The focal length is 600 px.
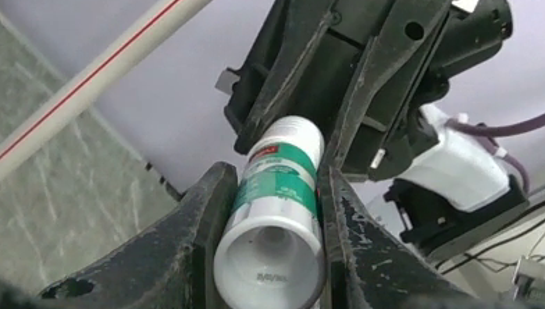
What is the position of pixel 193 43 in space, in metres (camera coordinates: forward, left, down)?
(0.854, 0.111, -0.158)

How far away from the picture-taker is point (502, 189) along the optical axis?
1.797 ft

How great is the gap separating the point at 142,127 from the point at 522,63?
0.577 metres

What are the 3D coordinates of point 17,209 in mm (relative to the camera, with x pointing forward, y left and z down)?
(689, 282, 60)

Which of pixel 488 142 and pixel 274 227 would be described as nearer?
pixel 274 227

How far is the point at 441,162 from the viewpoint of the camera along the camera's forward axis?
479mm

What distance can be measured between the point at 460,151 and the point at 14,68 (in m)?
0.591

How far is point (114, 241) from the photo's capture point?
2.562 ft

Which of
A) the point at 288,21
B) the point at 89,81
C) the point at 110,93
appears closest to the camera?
the point at 288,21

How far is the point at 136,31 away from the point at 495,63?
593 mm

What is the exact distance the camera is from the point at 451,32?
0.323 metres

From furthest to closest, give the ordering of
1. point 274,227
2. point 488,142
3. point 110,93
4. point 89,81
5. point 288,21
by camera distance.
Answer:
point 110,93 > point 488,142 > point 89,81 > point 288,21 > point 274,227

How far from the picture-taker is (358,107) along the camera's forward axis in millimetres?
209

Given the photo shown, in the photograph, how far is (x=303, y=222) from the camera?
10.6 cm

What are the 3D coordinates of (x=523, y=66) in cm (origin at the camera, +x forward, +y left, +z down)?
(84.7, -36.7, -12.8)

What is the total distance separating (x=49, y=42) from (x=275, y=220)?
86.9 cm

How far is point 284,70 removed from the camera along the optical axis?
0.220m

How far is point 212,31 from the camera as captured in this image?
2.755ft

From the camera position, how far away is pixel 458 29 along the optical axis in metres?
0.322

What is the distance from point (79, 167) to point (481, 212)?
19.92 inches

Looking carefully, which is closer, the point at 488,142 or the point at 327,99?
the point at 327,99

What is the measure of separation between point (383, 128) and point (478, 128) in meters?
0.314
